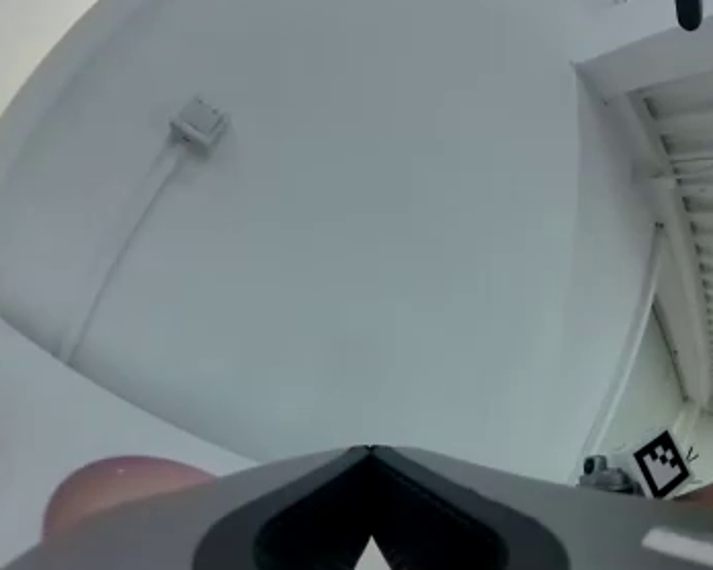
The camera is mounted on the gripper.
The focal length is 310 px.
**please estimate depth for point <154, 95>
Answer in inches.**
19.6

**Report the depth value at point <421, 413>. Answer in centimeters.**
77.1

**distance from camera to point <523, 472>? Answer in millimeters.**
999

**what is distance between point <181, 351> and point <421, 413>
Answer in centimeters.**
59.6

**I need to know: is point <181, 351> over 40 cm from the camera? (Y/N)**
Y

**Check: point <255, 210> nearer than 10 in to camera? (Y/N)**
N

